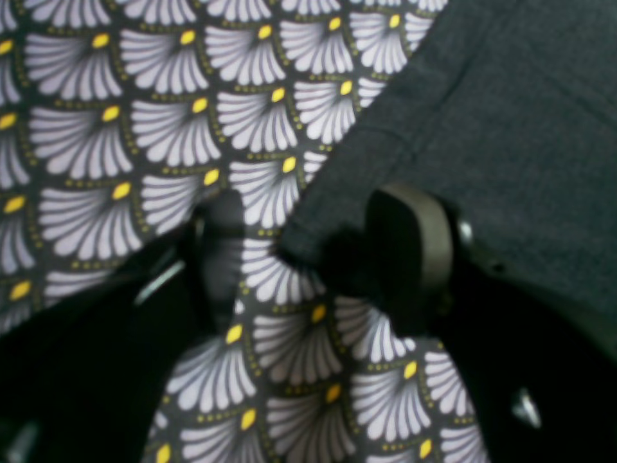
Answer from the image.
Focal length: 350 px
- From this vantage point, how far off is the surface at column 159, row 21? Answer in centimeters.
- It's roughly 13.0 centimeters from the lens.
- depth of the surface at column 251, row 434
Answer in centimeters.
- Estimated at 11.2 centimeters.
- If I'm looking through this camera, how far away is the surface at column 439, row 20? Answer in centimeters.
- The surface at column 439, row 20 sits about 15.6 centimeters away.
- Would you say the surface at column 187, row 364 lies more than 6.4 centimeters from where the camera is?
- yes
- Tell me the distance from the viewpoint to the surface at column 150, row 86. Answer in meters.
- Somewhere near 0.125 meters.
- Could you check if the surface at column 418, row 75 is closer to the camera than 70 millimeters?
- no
